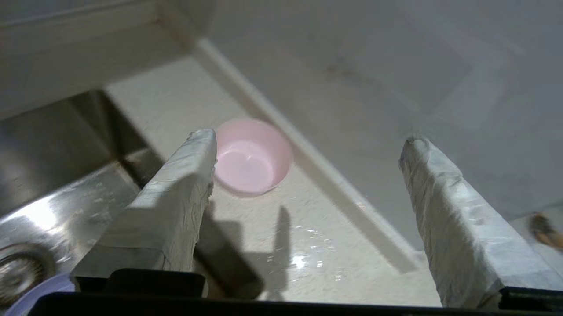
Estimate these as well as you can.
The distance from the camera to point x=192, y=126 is 46.6 centimeters.
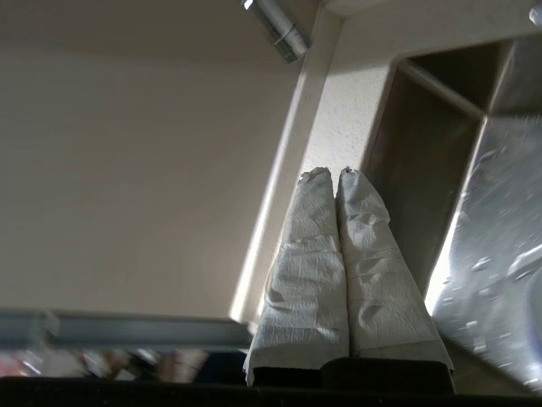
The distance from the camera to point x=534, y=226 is 48.3 centimeters.
